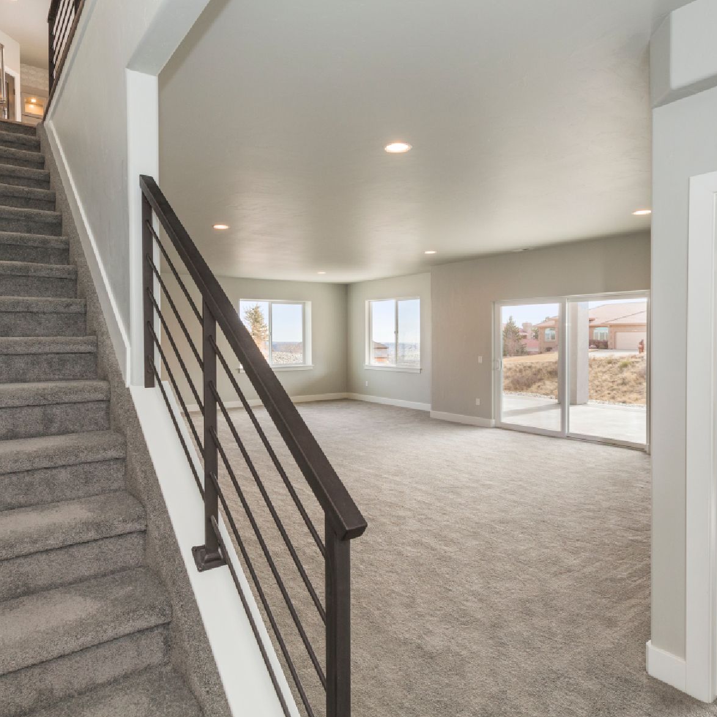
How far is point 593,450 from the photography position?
651 cm

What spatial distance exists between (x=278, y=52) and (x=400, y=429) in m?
6.24

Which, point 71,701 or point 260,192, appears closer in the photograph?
point 71,701

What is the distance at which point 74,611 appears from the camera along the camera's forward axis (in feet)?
4.70

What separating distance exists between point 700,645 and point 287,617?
5.86ft

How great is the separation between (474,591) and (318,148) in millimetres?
2772

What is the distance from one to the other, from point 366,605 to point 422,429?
5.29 m

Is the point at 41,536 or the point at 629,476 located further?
the point at 629,476

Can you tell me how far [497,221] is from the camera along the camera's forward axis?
17.8 feet

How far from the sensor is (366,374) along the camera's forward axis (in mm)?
11275

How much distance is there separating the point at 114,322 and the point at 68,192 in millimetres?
1239

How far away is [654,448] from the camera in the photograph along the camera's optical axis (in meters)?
2.25

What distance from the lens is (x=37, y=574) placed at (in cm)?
154

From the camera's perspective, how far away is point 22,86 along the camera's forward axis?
7016 millimetres

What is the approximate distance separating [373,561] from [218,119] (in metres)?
2.73

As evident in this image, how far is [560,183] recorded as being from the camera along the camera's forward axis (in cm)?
416

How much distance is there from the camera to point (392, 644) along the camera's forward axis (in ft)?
8.09

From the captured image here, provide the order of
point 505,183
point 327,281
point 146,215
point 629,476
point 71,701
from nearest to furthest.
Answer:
point 71,701 → point 146,215 → point 505,183 → point 629,476 → point 327,281

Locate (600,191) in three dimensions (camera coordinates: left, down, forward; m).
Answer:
(-1.98, -1.37, 4.42)

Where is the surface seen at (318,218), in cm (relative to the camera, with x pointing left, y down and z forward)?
(39, -137, 528)

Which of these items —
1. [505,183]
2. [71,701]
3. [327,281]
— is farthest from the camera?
[327,281]

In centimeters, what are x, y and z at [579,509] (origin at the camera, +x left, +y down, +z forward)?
(-178, 122, 438)

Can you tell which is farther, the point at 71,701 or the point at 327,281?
the point at 327,281
